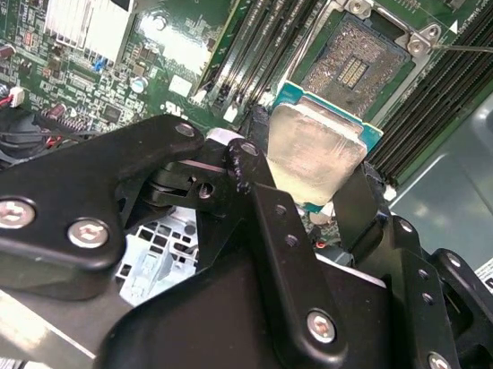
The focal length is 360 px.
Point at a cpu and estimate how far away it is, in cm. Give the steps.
Pixel: (315, 145)
Endpoints: (268, 127), (351, 173)
Size in pixels = sqrt((351 - 268)^2 + (173 - 127)^2) = 95 px
True size: about 4.1 cm
Depth = focal length * true size / size in pixels = 360 * 4.1 / 95 = 15.5 cm
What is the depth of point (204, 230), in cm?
10.6
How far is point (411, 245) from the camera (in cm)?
11.0
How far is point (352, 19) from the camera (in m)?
0.213
